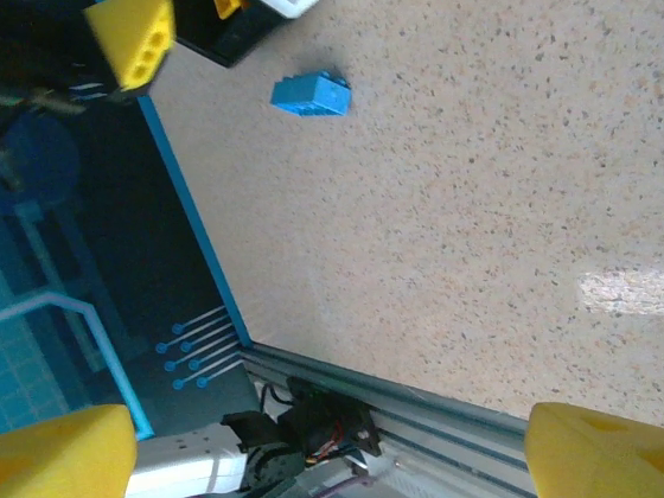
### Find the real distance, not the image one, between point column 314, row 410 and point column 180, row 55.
About 475 mm.

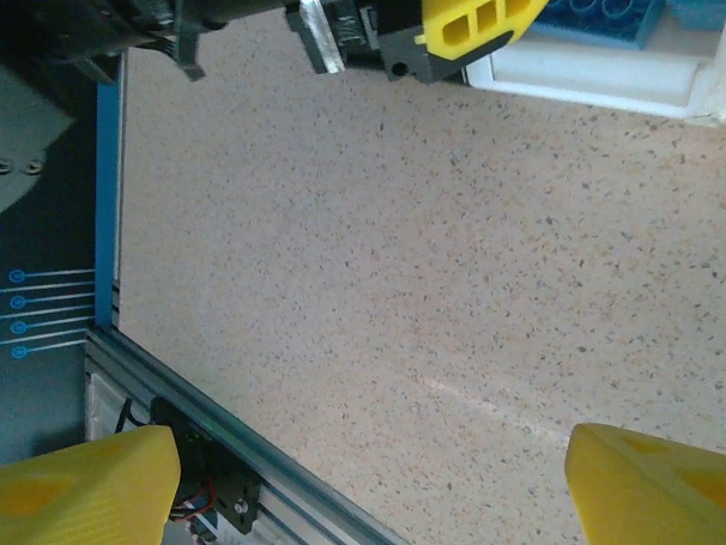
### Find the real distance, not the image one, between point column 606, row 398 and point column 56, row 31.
About 299 mm.

